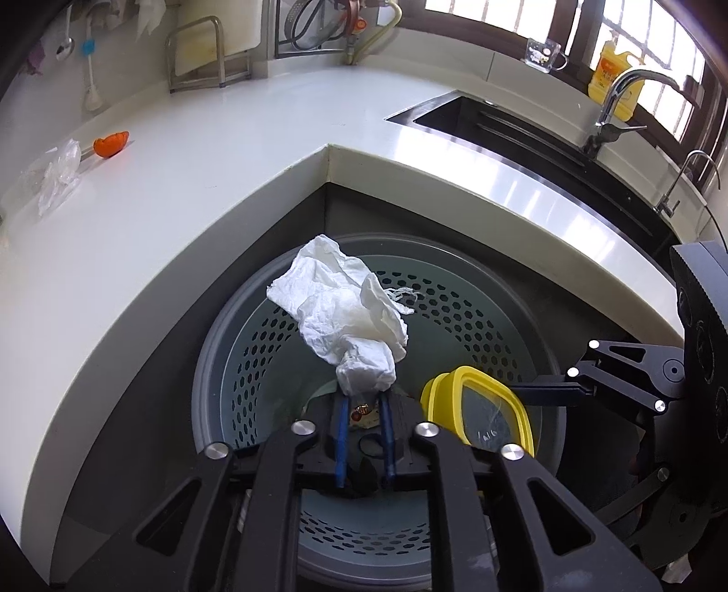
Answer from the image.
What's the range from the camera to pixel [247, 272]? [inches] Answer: 7.5 in
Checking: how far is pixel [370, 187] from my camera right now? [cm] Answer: 21.0 cm
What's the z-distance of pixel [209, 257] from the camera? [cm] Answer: 13.9 cm
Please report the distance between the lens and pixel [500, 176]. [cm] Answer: 19.9 cm
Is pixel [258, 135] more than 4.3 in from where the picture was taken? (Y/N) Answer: Y
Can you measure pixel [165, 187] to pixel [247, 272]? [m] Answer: 0.091 m
